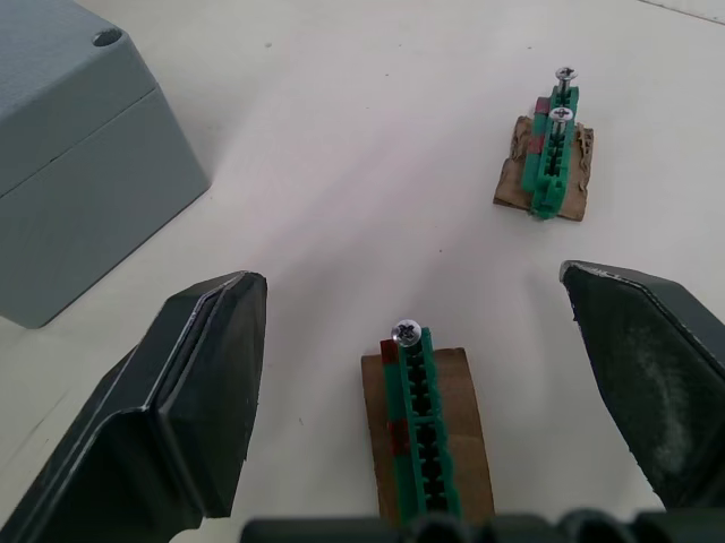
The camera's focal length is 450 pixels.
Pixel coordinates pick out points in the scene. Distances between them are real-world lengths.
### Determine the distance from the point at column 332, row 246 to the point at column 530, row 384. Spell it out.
three inches

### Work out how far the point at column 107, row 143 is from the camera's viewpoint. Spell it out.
five inches

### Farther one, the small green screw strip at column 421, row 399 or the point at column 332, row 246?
the point at column 332, row 246

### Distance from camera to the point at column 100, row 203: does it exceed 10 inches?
no

